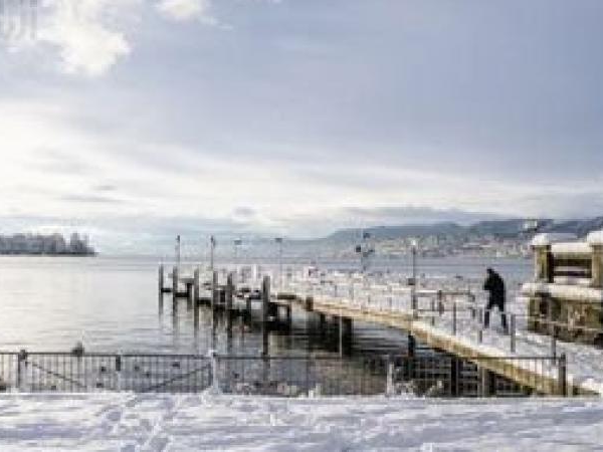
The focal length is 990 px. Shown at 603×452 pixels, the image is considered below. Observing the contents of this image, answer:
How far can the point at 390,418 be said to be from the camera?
13.4m

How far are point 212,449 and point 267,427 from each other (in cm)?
134

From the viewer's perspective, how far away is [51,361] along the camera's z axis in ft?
143

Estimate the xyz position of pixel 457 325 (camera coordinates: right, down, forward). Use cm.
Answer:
(485, 311, 3062)

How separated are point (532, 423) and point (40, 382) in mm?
23371

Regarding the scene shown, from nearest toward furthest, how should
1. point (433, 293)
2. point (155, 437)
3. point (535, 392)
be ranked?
point (155, 437) < point (535, 392) < point (433, 293)

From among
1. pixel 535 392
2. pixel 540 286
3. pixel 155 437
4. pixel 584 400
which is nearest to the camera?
pixel 155 437

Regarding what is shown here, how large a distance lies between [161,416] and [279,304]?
1935 inches

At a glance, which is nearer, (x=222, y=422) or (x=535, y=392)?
(x=222, y=422)

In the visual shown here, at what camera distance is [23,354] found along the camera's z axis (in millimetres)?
18555

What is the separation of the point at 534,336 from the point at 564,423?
14.0 m

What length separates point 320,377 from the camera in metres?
38.6

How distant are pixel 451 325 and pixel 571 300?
4762 millimetres

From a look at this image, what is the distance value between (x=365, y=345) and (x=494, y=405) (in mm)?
38546

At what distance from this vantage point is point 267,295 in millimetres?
58565

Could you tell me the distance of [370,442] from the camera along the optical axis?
11.9 m

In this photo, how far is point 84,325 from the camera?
65834 millimetres

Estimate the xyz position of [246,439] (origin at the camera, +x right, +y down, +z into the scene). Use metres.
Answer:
(-0.67, 2.62, 12.23)

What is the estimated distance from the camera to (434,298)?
130 ft

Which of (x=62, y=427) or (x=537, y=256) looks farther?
(x=537, y=256)

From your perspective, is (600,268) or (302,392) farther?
(302,392)

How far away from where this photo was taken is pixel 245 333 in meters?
61.4

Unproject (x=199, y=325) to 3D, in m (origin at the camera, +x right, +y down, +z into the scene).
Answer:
(-6.76, 6.64, 66.52)
